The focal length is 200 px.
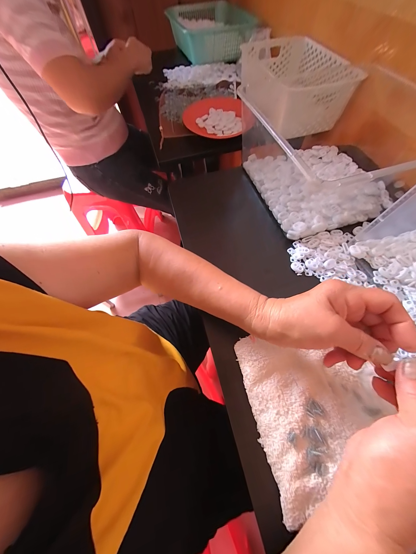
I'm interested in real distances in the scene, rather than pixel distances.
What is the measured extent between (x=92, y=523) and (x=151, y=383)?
109 mm

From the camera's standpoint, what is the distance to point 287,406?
0.774 ft

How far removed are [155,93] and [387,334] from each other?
1028mm

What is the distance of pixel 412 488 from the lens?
0.415ft

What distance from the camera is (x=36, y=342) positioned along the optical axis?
0.523 feet

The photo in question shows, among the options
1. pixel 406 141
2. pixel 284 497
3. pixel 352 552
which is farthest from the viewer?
pixel 406 141

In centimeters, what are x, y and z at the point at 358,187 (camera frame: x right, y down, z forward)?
(31.3, -18.6, 40.6)

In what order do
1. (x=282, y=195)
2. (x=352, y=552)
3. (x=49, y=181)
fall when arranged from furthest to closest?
(x=49, y=181) → (x=282, y=195) → (x=352, y=552)

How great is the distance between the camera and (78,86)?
19.72 inches

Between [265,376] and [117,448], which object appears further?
[265,376]

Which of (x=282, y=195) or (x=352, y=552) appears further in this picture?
(x=282, y=195)

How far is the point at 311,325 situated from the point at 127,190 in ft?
2.79

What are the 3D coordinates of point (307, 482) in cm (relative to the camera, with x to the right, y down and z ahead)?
(10.4, 21.5, 20.4)

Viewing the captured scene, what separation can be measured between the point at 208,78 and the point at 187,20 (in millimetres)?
452

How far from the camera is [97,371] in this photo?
0.635 ft

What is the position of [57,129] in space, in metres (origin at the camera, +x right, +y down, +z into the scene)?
(-0.461, -0.452, 0.599)

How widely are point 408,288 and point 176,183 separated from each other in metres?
0.49

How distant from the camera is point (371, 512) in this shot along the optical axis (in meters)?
0.13

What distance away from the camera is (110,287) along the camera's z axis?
25.6 centimetres

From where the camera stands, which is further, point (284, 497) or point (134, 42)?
point (134, 42)

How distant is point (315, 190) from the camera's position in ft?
1.30

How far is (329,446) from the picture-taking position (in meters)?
0.22

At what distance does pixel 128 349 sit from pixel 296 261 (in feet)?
0.99
